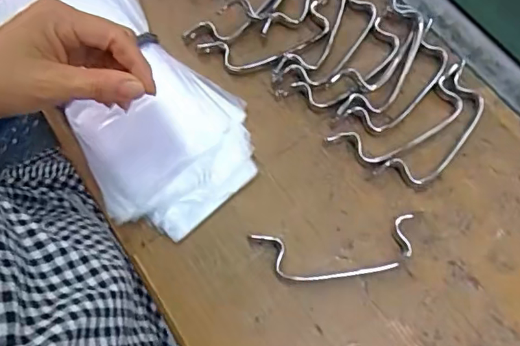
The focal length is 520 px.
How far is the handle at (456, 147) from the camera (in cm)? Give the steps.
Endpoints: (464, 62), (385, 168)
Real span ≈ 10.7 cm
Span in pixels = √((464 - 385)² + (168 - 62)²) = 132 px
Distance = focal length · real span / span in pixels = 520 · 10.7 / 132 = 42.2 cm
